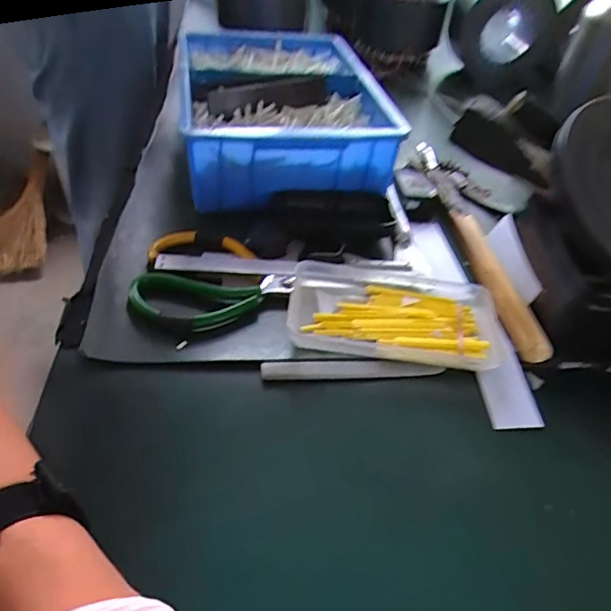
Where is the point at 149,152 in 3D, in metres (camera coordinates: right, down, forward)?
(-0.169, -0.166, 0.541)

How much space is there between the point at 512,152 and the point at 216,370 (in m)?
0.299

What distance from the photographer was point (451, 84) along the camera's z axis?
2.879 feet

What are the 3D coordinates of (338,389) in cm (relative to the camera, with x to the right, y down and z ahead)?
(2.3, 5.9, 34.9)

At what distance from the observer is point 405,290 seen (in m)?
0.404

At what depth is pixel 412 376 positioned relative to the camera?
0.359 metres

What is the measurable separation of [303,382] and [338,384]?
0.081 feet

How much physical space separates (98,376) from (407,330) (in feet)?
0.726

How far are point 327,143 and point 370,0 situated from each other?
59.7 centimetres

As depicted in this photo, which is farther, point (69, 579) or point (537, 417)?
point (537, 417)

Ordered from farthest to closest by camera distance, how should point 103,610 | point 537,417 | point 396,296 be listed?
1. point 396,296
2. point 537,417
3. point 103,610

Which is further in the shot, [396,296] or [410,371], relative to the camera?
[396,296]

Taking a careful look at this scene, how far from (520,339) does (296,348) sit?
6.63 inches

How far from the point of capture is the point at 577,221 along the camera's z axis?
0.376 meters

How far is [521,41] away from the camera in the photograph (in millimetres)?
818

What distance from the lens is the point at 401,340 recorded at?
0.366 metres

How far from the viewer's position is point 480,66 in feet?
2.706

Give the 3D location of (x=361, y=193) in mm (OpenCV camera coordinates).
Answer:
(56, -112, 500)

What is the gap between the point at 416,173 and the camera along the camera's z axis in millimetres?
560

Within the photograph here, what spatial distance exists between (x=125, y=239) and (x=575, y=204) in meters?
0.358

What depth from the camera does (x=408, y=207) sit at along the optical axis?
51.1 centimetres

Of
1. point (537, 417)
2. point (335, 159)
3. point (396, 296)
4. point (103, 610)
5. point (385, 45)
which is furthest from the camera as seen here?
point (385, 45)

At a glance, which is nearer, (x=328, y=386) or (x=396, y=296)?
(x=328, y=386)
